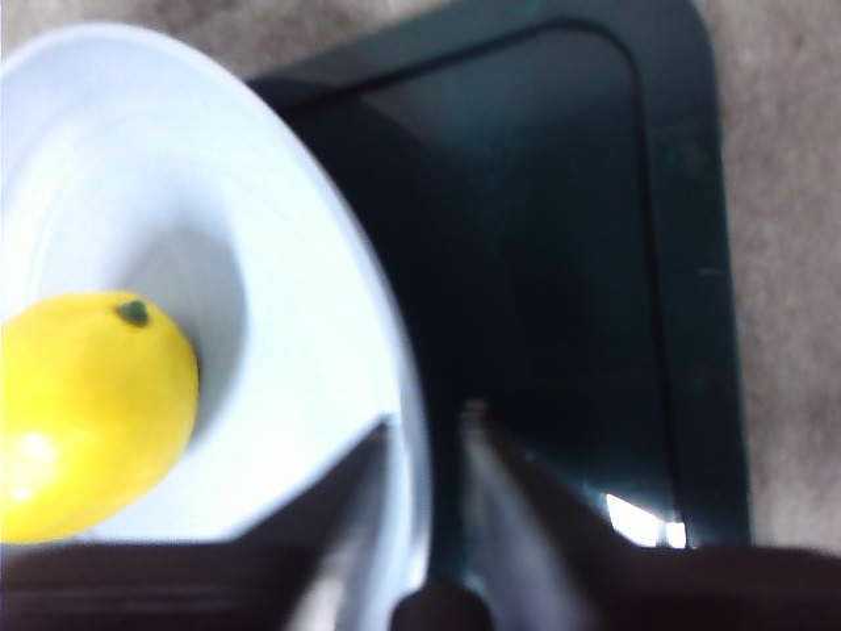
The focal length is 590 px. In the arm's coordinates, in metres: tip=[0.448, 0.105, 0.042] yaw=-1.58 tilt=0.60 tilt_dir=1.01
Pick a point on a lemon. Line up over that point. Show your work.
Lemon: at (78, 408)
Spot straight below the gripper: (435, 456)
Gap right in the image ≈ -0.072 m
Gap up in the image ≈ 0.007 m
Image right, in the arm's axes = (cos(yaw), sin(yaw)) = (cos(-1.58), sin(-1.58)) = (-0.009, -1.000)
Image up, in the arm's axes = (-sin(yaw), cos(yaw)) = (1.000, -0.009)
Move = gap right × image right + gap up × image up = -0.072 × (-0.009, -1.000) + 0.007 × (1.000, -0.009) = (0.008, 0.072) m
Goal = tip + move = (0.448, 0.105) + (0.008, 0.072) = (0.456, 0.177) m
Distance to move = √(0.008² + 0.072²) = 0.072 m
Lined up already (within 0.02 m)? 0.072 ≥ 0.02, so no
